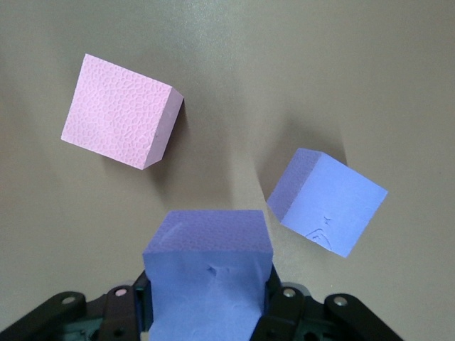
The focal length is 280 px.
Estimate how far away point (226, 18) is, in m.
0.237
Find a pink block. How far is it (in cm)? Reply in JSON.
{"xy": [121, 110], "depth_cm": 18.4}
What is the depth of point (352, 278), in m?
0.278
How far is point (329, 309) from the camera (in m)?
0.105
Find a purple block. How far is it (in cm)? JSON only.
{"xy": [207, 277], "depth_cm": 12.5}
